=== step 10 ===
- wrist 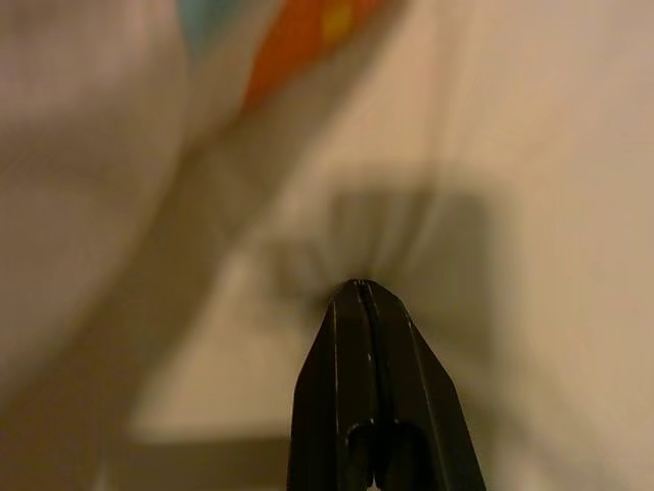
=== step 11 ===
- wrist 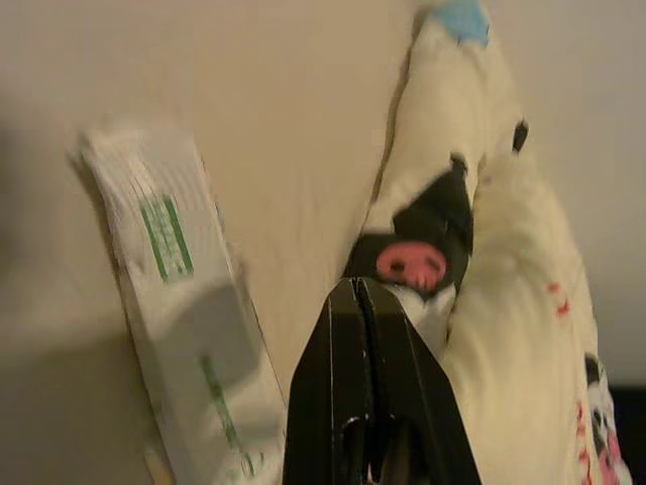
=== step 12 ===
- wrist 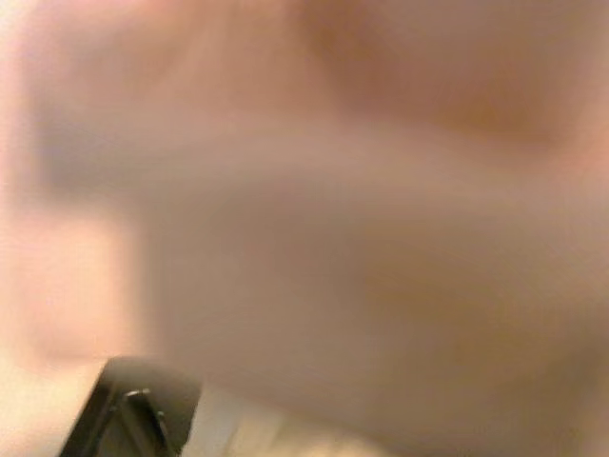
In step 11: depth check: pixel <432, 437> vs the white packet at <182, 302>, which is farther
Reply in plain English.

My answer is the white packet at <182, 302>.

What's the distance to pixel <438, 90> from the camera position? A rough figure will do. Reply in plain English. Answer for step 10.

Somewhere near 11 centimetres.

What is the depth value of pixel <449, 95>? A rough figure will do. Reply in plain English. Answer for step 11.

Estimated at 41 centimetres.

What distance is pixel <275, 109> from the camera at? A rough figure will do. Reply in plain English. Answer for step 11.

Pixel <275, 109> sits about 22 centimetres away.

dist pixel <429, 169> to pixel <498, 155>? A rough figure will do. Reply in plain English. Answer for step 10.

They're about 2 centimetres apart.

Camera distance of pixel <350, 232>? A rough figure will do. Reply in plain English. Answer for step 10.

11 centimetres, roughly.

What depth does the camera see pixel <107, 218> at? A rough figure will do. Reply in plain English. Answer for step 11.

About 14 centimetres.

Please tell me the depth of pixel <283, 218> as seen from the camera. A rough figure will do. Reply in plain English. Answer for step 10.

About 11 centimetres.

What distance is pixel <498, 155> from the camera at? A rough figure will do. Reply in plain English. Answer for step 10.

Depth: 11 centimetres.

